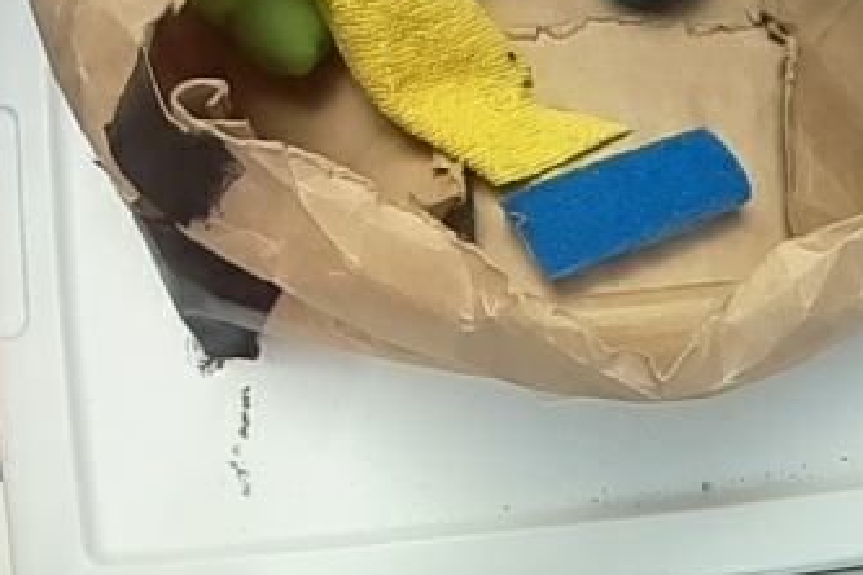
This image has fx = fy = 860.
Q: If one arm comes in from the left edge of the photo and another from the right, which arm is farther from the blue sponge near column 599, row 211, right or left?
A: left
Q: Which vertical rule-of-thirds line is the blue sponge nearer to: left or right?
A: right
